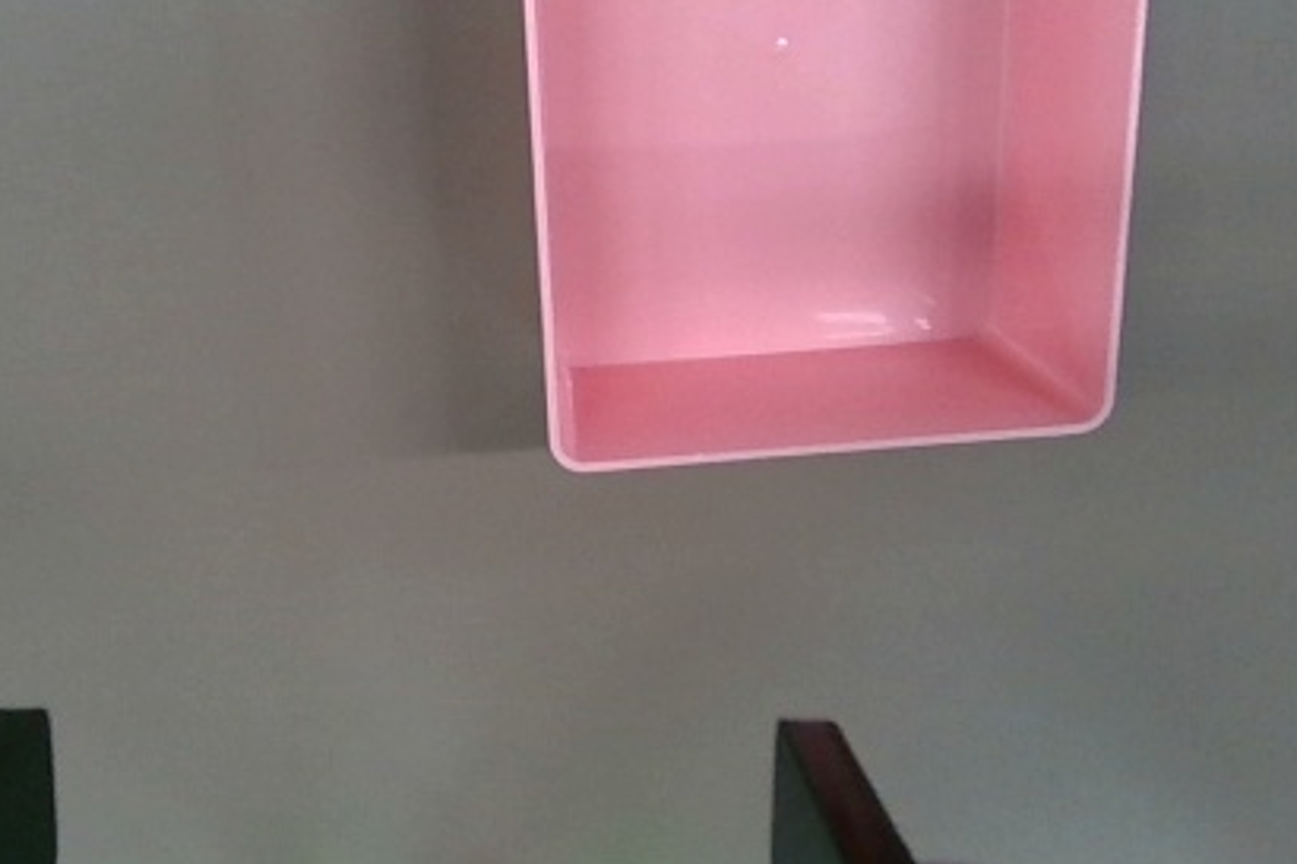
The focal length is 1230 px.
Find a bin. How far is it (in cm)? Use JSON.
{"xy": [779, 68], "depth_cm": 57.3}
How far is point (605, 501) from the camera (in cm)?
63.2
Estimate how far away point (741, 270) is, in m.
0.600
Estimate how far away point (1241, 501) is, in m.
0.650
